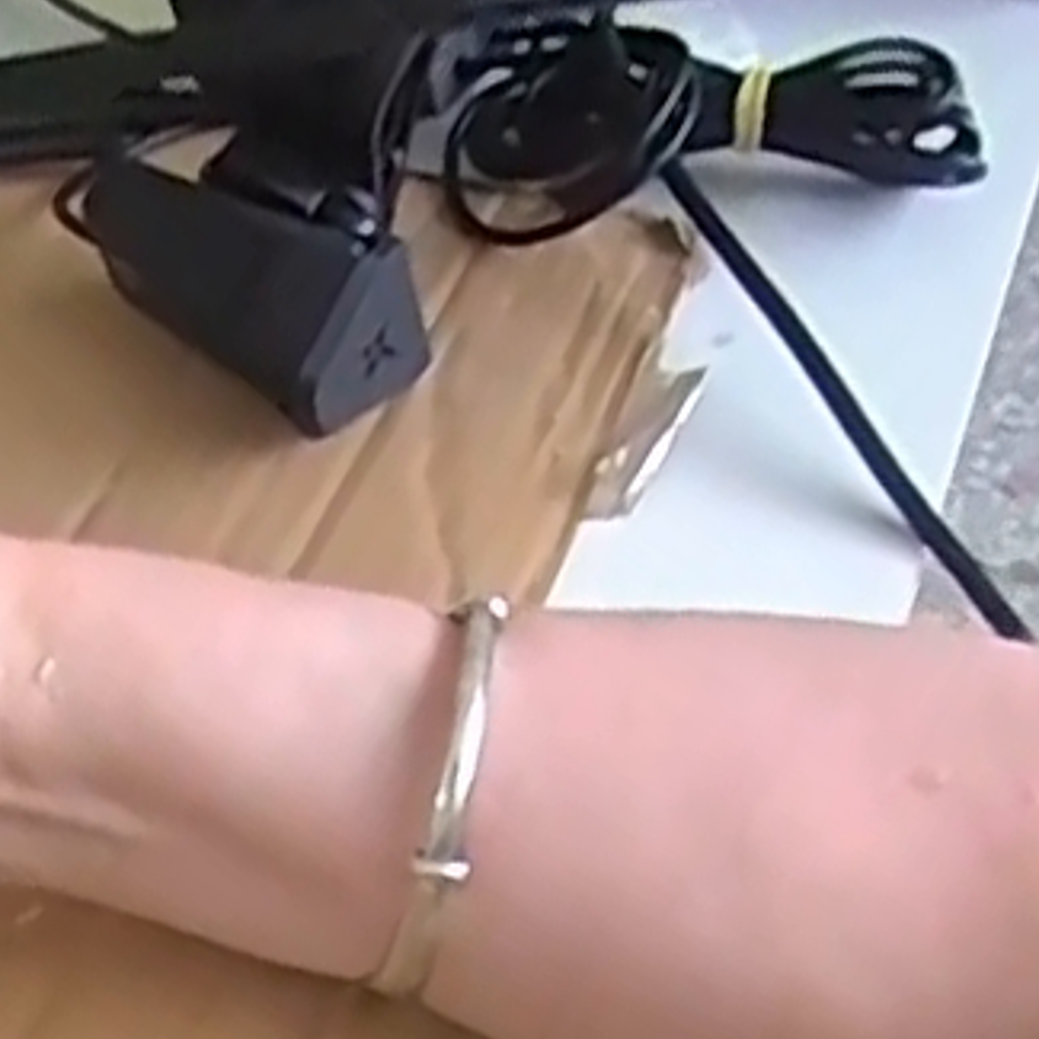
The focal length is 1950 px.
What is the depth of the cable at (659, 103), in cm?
43.9
